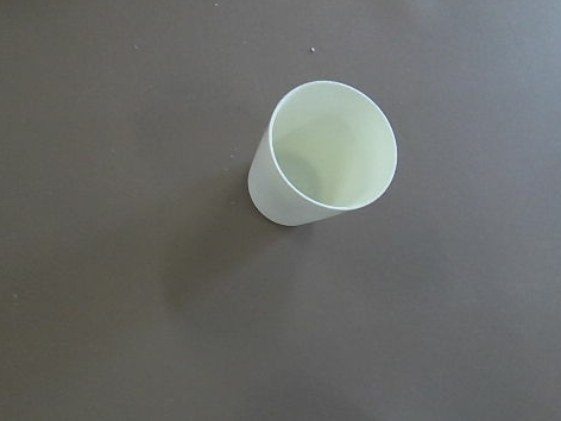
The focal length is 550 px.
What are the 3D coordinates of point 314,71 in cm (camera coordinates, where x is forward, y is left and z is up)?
(41.0, -2.5, 10.2)

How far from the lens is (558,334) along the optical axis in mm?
419

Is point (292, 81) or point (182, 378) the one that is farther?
point (292, 81)

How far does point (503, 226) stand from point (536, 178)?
0.058 meters

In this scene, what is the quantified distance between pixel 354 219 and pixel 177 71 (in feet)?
0.515

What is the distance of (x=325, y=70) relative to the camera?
1.355 ft

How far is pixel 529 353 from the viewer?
407 millimetres

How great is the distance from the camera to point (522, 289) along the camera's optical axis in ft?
1.376

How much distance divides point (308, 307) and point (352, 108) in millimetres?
130

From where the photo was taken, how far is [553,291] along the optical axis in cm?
42.8

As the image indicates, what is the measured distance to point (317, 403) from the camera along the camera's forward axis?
1.136 ft

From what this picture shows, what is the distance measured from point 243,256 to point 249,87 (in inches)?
4.71

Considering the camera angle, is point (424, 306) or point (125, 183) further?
point (424, 306)

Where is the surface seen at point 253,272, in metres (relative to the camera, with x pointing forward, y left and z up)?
(0.355, 0.017, -0.040)

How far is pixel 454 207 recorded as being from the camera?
41.9 cm

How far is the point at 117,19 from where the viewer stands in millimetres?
370

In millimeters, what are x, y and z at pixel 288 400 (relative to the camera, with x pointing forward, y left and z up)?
(341, -5, -118)

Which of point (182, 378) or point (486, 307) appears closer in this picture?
point (182, 378)

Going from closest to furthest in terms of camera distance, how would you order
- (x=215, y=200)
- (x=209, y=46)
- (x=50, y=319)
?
(x=50, y=319) < (x=215, y=200) < (x=209, y=46)

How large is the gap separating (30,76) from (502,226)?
13.75 inches

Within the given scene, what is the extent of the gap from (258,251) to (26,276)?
138mm

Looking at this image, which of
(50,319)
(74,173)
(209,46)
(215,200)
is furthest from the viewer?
(209,46)

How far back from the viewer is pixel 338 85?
1.043 ft
